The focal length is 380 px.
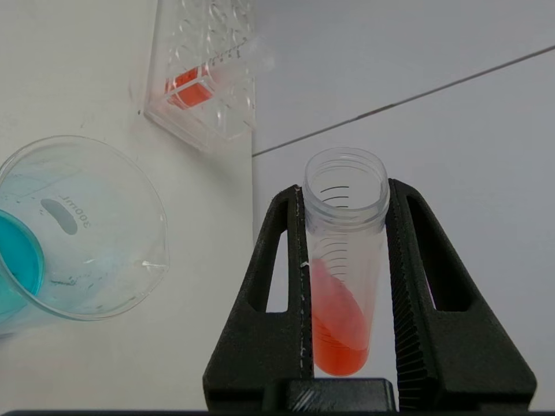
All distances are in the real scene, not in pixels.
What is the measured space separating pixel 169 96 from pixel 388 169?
231 millimetres

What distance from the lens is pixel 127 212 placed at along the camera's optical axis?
0.201 m

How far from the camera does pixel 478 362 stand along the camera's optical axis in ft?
0.219

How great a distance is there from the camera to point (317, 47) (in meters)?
0.517

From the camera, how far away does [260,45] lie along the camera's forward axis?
317 mm

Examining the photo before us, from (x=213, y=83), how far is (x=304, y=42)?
0.818 ft

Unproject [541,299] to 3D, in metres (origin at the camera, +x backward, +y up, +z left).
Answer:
(-0.292, -0.076, -0.221)

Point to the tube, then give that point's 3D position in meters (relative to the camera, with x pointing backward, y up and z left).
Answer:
(344, 260), at (-0.126, -0.018, -0.023)

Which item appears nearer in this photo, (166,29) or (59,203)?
(59,203)

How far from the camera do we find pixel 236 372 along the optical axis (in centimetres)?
7.2

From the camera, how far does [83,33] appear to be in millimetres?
322

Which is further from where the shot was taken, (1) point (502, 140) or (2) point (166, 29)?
(2) point (166, 29)

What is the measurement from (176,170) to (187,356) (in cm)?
17.1

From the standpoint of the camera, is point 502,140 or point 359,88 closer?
point 502,140

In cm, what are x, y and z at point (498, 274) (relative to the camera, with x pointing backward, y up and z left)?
(-31.5, -5.9, -19.7)

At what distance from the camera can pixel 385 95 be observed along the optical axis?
435 millimetres

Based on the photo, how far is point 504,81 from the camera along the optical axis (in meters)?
0.364

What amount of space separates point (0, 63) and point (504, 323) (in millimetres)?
418
